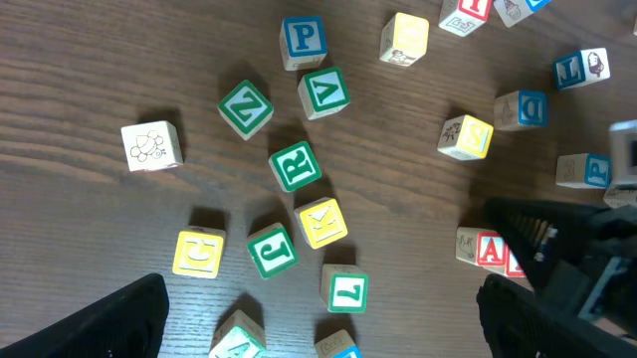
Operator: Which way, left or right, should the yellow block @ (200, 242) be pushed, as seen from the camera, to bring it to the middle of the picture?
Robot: right
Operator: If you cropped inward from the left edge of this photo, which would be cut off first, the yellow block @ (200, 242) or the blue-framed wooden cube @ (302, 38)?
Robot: the yellow block
